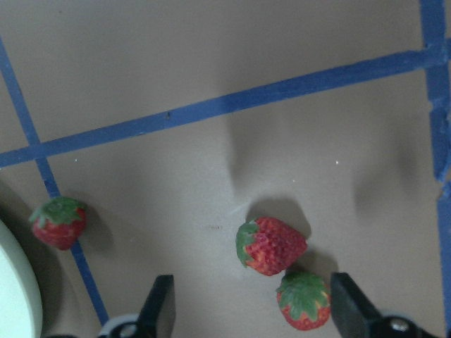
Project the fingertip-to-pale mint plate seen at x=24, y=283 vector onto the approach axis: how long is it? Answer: 6.0cm
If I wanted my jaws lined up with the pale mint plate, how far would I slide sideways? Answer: 15.3cm left
